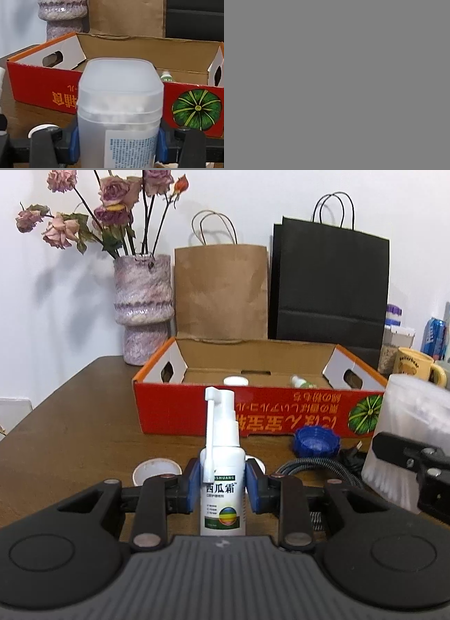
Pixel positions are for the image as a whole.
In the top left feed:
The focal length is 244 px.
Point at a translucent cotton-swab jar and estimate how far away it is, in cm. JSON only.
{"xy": [119, 118], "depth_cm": 9.7}
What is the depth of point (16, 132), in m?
0.296
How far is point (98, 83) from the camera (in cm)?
10.4
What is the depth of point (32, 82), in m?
0.351
